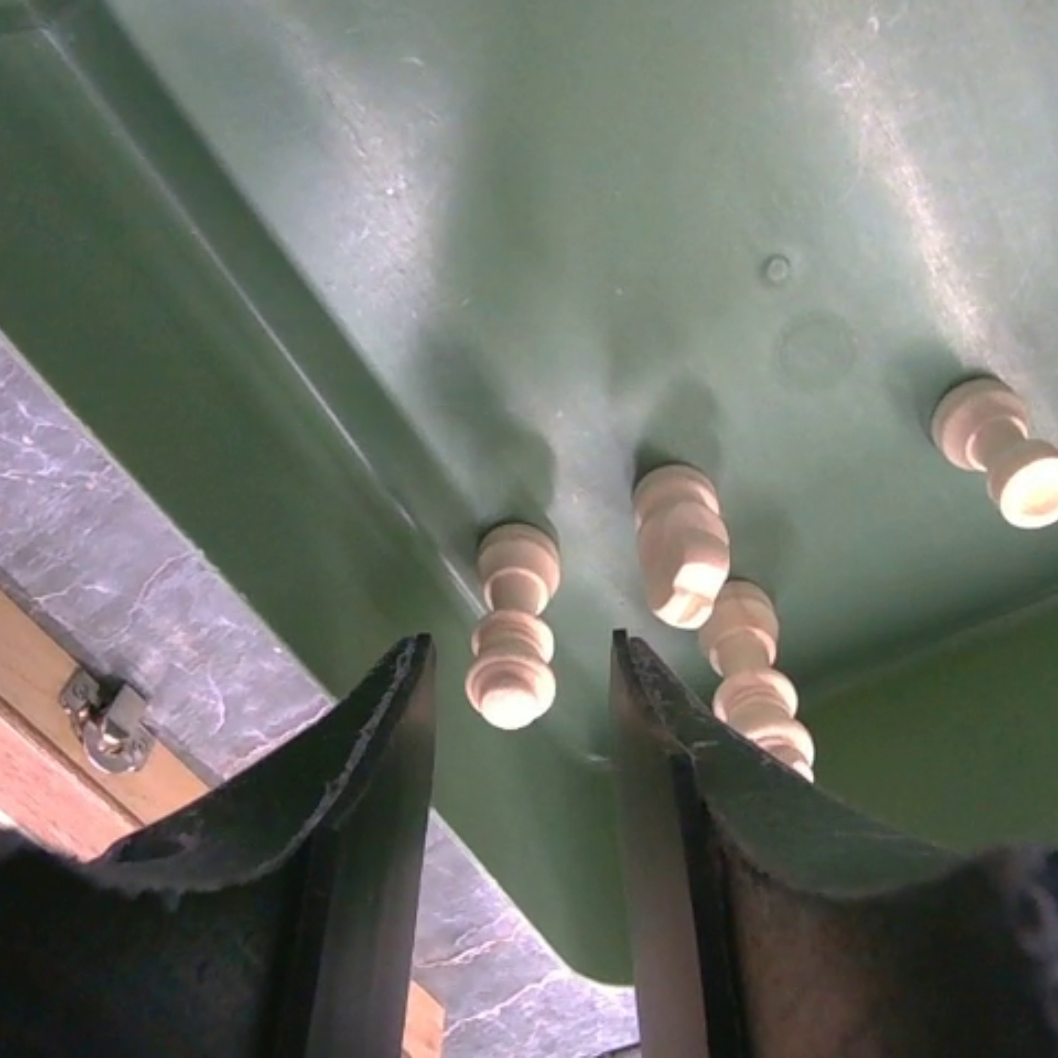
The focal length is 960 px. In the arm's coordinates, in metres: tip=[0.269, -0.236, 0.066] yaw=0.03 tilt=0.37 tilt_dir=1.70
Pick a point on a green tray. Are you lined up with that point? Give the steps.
Green tray: at (424, 258)
Going straight down, the gripper lands at: (533, 494)
Gap right in the picture ~ -0.020 m
Gap up in the picture ~ 0.048 m
Picture right, in the arm's axes = (cos(yaw), sin(yaw)) = (cos(0.03), sin(0.03)) = (1.000, 0.030)
Picture up, in the arm's axes = (-sin(yaw), cos(yaw)) = (-0.030, 1.000)
Move = gap right * picture right + gap up * picture up = -0.020 * (1.000, 0.030) + 0.048 * (-0.030, 1.000) = (-0.021, 0.047) m
Target = tip + move = (0.269, -0.236) + (-0.021, 0.047) = (0.248, -0.189) m
Distance to move = sqrt((-0.021)**2 + 0.047**2) = 0.051 m
Lined up (within 0.02 m)? 0.051 >= 0.02, so no
